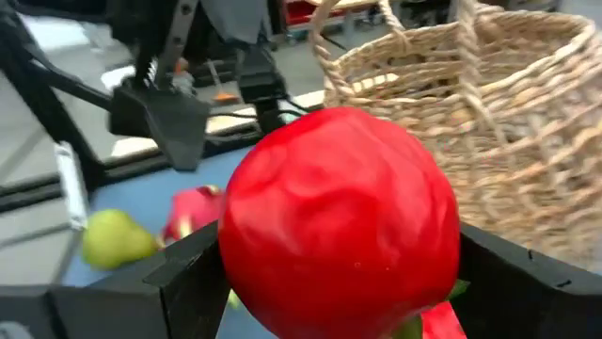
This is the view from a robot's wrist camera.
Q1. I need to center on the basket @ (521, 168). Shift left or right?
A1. right

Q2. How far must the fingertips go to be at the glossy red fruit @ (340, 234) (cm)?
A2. 5.0

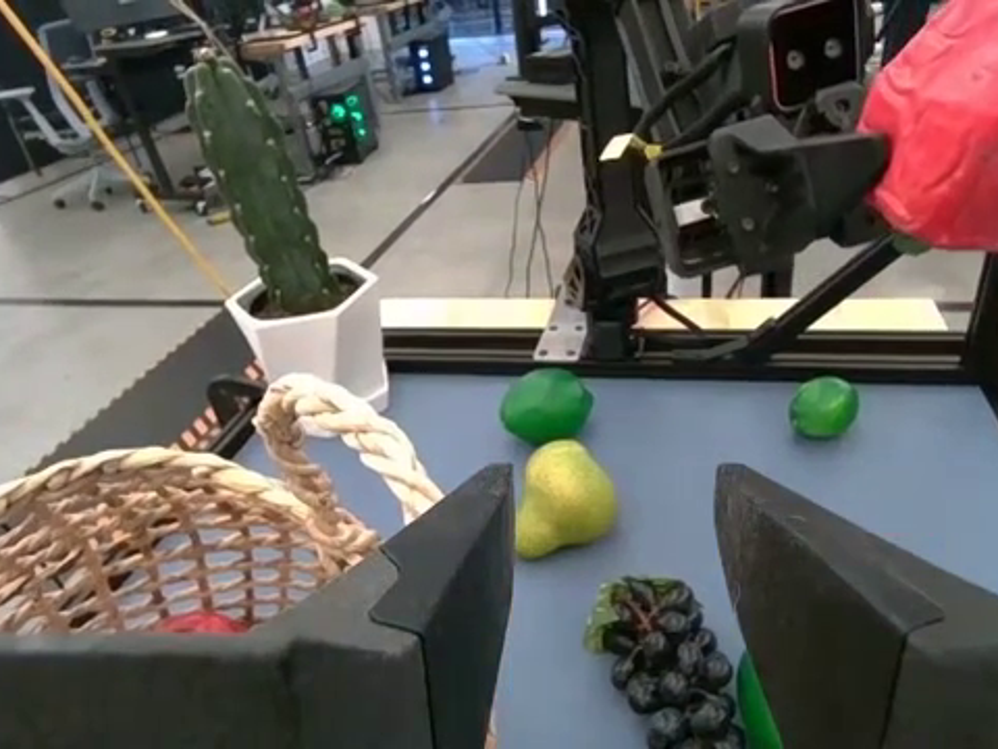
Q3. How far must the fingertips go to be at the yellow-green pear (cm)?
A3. 39.7

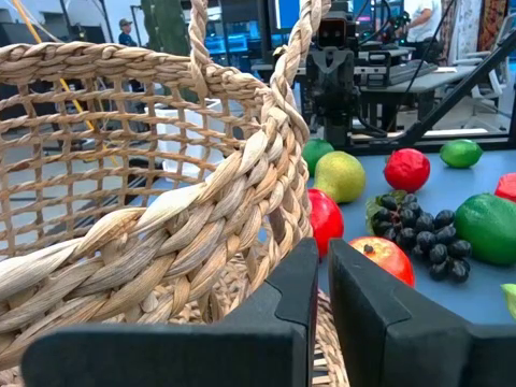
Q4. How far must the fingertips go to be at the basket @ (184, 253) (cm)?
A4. 4.6

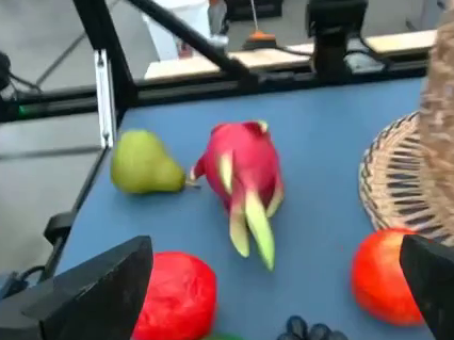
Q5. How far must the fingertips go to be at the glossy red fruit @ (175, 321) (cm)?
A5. 17.9

